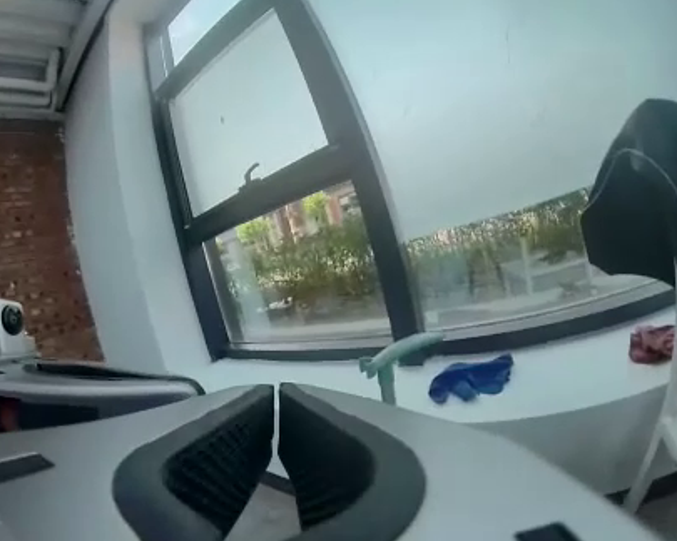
The actual distance between point column 229, row 217 and point column 82, row 271 is close to 1431 millimetres.
As the crow flies, point column 59, row 224 to point column 131, row 49 is 1400 millimetres.
The distance from the camera to point column 59, row 224 minus the distance to point column 229, row 217 comes out to 156 millimetres.
The Euclidean distance from point column 147, row 281 to point column 248, row 224 measures 533 millimetres.
